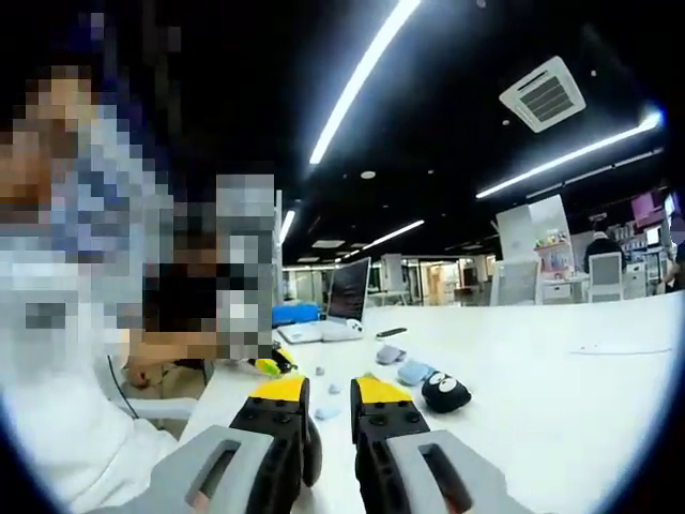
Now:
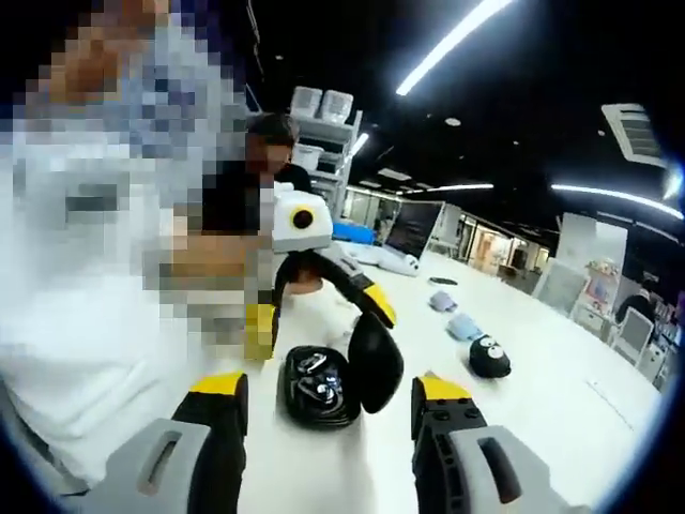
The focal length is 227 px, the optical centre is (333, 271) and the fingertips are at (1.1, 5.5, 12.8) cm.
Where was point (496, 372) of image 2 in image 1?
[454, 403]
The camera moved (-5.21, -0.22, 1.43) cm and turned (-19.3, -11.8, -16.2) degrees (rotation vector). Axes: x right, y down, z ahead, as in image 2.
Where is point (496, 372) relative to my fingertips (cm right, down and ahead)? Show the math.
Same point in image 1: (454, 403)
Lens distortion: too large to triangulate
Depth by eye ≈ 19.2 cm
Right of the camera ≈ 18.8 cm
Down from the camera ≈ 11.6 cm
Offset = (right, down, depth) - fingertips = (18.8, 11.6, 19.2) - (1.1, 5.5, 12.8) = (17.7, 6.1, 6.4) cm
Would closing now pinch that exact spot? no
